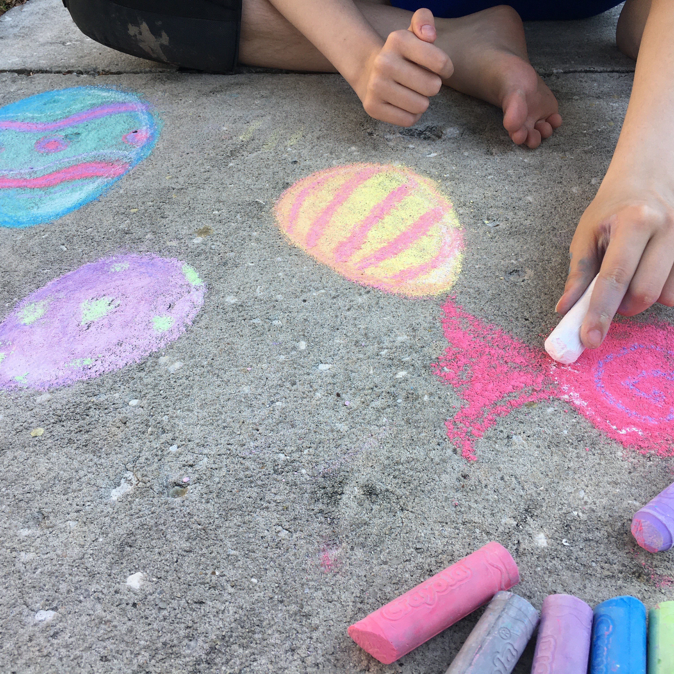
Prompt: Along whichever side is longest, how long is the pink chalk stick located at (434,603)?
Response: 9.3 cm

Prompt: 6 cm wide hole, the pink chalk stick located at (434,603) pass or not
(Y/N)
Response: Y

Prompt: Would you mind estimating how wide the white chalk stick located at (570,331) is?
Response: 2.4 cm

